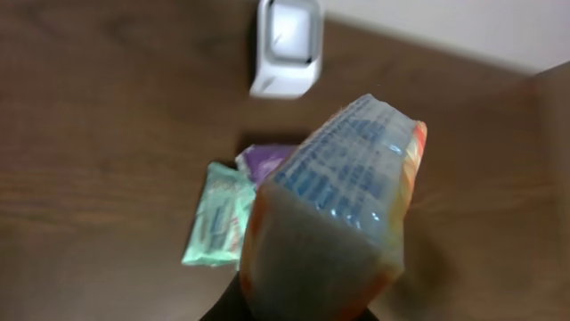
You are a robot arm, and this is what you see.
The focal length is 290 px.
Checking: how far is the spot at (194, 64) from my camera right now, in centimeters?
I'd say 40.5 centimeters.
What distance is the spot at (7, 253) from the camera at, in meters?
Estimated at 0.295 meters.
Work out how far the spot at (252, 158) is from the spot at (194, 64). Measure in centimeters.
My estimate is 16.2 centimeters.
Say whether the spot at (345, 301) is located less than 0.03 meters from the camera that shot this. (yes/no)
no
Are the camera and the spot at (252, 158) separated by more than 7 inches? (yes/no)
yes
